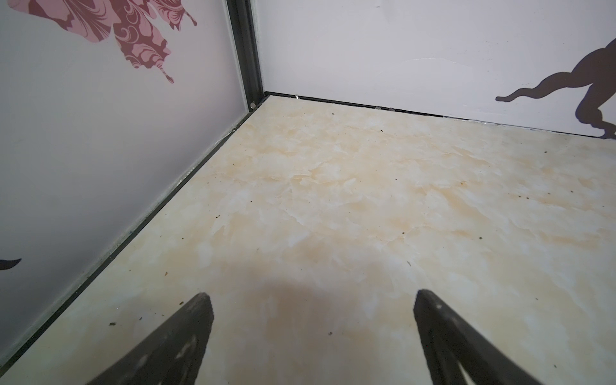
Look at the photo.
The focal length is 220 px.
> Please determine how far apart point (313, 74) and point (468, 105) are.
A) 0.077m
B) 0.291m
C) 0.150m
B
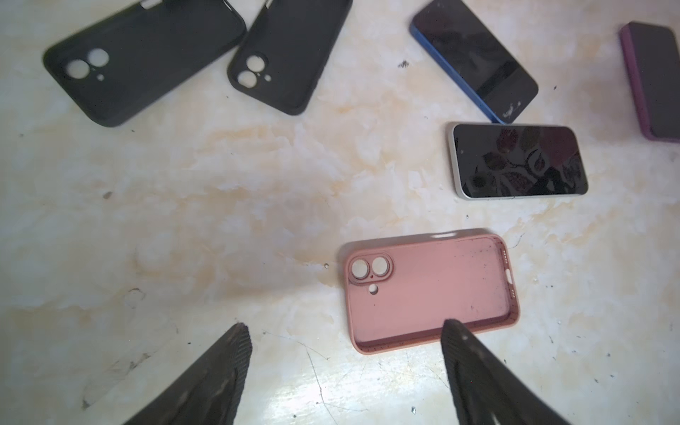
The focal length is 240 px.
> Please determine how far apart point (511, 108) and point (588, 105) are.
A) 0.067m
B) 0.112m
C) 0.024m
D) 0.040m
B
